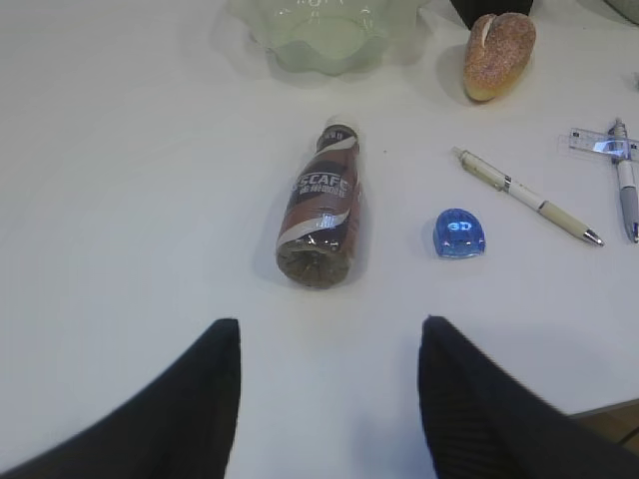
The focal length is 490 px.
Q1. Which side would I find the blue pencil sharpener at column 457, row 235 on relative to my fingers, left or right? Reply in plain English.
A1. In the photo, the blue pencil sharpener at column 457, row 235 is found to the right of the gripper.

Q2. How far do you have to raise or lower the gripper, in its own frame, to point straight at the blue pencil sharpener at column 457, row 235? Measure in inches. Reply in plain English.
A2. The gripper's vertical error to the blue pencil sharpener at column 457, row 235, expressed in its own frame, is 2.8 inches down.

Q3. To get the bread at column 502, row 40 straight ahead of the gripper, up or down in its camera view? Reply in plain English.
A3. From the wrist cam's viewpoint, getting the tool on the bread at column 502, row 40 means going up.

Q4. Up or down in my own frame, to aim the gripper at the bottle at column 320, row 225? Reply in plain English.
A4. In the gripper's frame, pointing straight at the bottle at column 320, row 225 requires the gripper to move down.

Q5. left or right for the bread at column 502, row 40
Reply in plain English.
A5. To grasp the bread at column 502, row 40, the jaws have to slide right.

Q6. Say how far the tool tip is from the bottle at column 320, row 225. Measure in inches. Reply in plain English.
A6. Right now, the bottle at column 320, row 225 is 8.5 inches from the gripper tips.

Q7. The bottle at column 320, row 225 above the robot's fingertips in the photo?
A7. Yes.

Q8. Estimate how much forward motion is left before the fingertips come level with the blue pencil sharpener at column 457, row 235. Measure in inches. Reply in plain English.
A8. The blue pencil sharpener at column 457, row 235 lies ahead of the gripper tips, along the gripper axis, by 9.9 inches.

